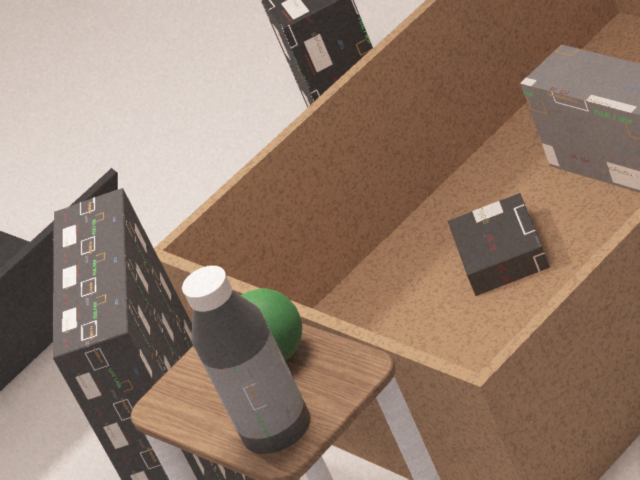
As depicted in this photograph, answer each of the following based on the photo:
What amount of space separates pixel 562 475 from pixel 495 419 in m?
0.106

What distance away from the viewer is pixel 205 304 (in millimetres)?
1553

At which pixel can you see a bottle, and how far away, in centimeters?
[244,364], 157.3 centimeters

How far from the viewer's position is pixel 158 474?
6.001 ft

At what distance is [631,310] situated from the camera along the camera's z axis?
1.874m

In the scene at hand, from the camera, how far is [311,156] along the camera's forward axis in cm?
214.2

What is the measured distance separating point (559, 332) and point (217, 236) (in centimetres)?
39.0

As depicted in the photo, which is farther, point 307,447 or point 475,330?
point 475,330

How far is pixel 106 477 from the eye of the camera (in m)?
2.113

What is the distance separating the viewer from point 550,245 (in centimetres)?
214.2

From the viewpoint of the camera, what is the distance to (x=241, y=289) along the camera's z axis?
1.966m

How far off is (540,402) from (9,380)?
0.642 metres

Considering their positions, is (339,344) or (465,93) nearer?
(339,344)

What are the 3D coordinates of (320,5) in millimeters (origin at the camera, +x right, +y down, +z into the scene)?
(0, -219, 2220)

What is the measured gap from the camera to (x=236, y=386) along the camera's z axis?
158.4cm

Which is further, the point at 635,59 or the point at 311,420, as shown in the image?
the point at 635,59

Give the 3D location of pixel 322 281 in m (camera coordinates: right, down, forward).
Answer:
(0.002, 0.038, 2.191)

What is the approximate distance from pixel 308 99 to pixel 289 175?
0.189 meters
